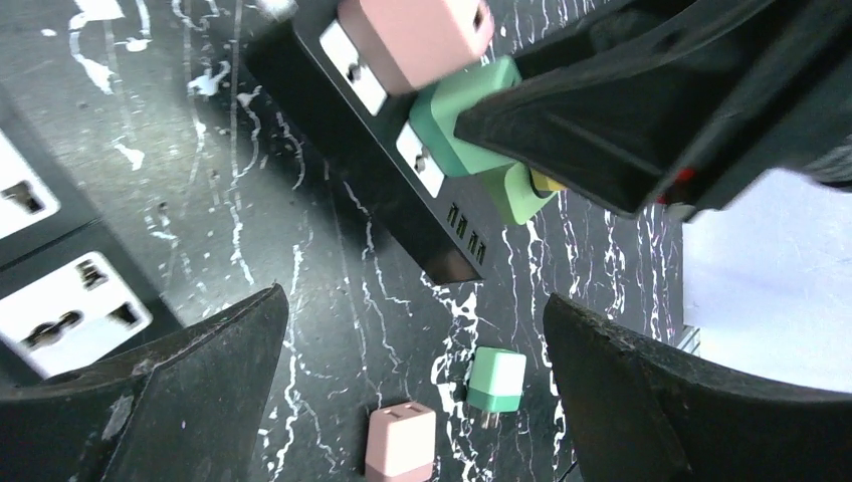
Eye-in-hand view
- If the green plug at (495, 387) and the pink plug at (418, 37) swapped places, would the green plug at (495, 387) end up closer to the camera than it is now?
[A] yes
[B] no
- A
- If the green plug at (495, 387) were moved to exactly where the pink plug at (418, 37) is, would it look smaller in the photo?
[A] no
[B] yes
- A
